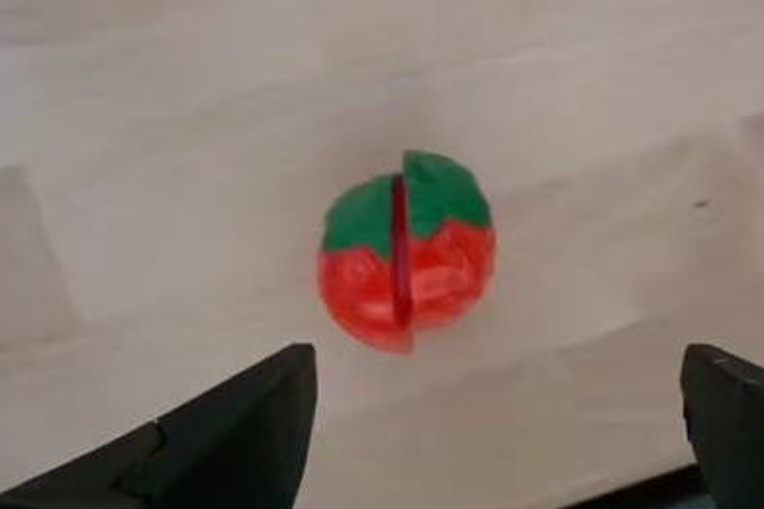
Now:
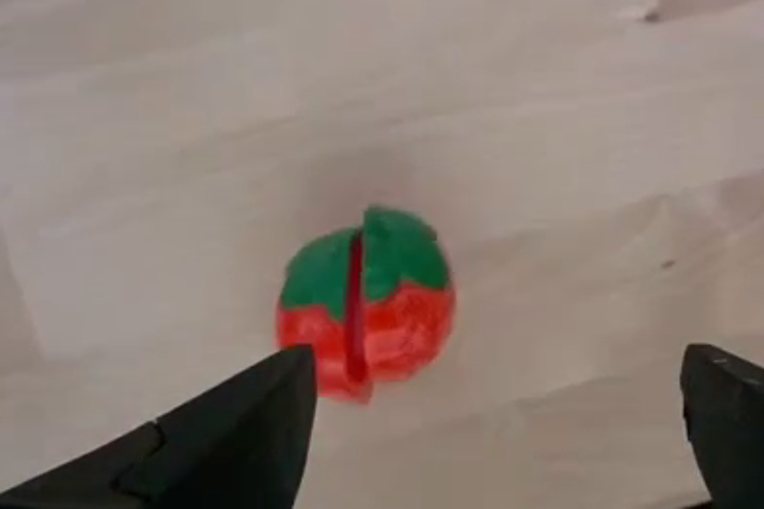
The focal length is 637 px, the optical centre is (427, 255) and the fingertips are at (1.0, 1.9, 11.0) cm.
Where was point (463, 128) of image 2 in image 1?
[492, 74]
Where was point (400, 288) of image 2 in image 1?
[443, 226]
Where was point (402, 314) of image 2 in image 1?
[447, 250]
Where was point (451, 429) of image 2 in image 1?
[493, 377]
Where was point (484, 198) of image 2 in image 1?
[517, 143]
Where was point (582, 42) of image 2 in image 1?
out of view
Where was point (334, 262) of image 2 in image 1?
[376, 204]
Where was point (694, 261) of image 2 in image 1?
[726, 200]
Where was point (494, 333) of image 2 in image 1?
[533, 279]
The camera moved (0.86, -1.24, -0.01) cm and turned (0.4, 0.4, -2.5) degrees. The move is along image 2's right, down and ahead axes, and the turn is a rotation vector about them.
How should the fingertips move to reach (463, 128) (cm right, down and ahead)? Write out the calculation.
In image 1: (492, 74)
Lens distortion: small
Without the rotation = (492, 74) rotated by (-0.4, -0.4, 2.5) degrees = (495, 82)
Parallax in y = 82 − 128 = -46 px
Pixels from centre = 82 − 255 = -173 px
Depth = (focal length × move down − pixels from centre × move ahead) / parallax = (637 × (-1.24) − (-173) × (-0.01)) / (-46) = (-789.88 − 1.73) / (-46) = -791.61 / (-46) = 17.2 cm
Right of the camera = (x − centre x) × depth / focal length = (463 − 427) × 17.2 / 637 = 1.0 cm
Down from the camera = (y − centre y) × depth / focal length = (128 − 255) × 17.2 / 637 = -3.4 cm
Offset = (right, down, depth) − fingertips = (1.0, -3.4, 17.2) − (1.0, 1.9, 11.0) = (0.0, -5.3, 6.2) cm
Between the fingers? no
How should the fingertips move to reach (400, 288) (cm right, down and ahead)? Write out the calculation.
In image 1: (443, 226)
Lens distortion: small
Without the rotation = (443, 226) rotated by (-0.4, -0.4, 2.5) degrees = (440, 231)
Parallax in y = 231 − 288 = -57 px
Pixels from centre = 231 − 255 = -24 px
Depth = (focal length × move down − pixels from centre × move ahead) / parallax = (637 × (-1.24) − (-24) × (-0.01)) / (-57) = (-789.88 − 0.24) / (-57) = -790.12 / (-57) = 13.9 cm
Right of the camera = (x − centre x) × depth / focal length = (400 − 427) × 13.9 / 637 = -0.6 cm
Down from the camera = (y − centre y) × depth / focal length = (288 − 255) × 13.9 / 637 = 0.7 cm
Offset = (right, down, depth) − fingertips = (-0.6, 0.7, 13.9) − (1.0, 1.9, 11.0) = (-1.6, -1.2, 2.9) cm
Between the fingers? no
